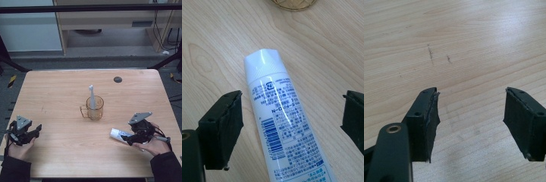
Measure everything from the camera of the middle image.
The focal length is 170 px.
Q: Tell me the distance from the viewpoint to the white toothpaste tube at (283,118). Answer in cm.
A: 12.8 cm
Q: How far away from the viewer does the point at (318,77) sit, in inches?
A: 6.9 in
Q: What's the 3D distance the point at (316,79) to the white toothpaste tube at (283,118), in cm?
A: 6.9 cm
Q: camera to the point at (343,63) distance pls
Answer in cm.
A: 18.2 cm
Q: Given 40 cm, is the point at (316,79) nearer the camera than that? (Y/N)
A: Y
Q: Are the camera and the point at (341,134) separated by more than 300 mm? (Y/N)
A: N
